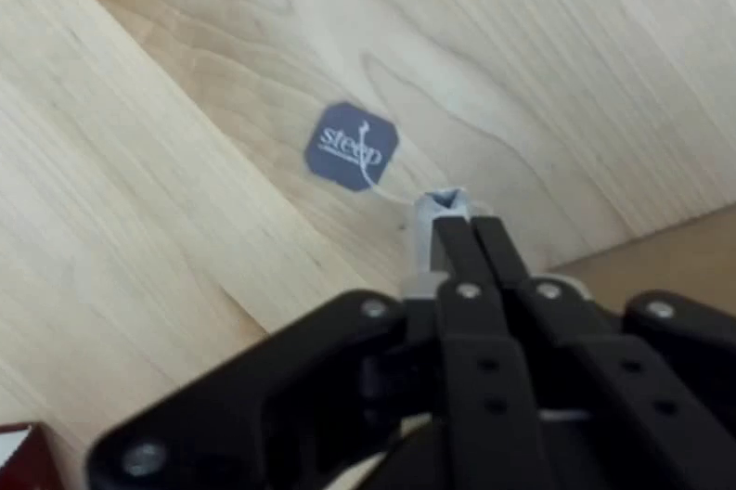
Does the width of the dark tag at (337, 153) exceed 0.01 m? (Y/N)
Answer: Y
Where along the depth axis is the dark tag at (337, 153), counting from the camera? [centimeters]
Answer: 23.5 cm
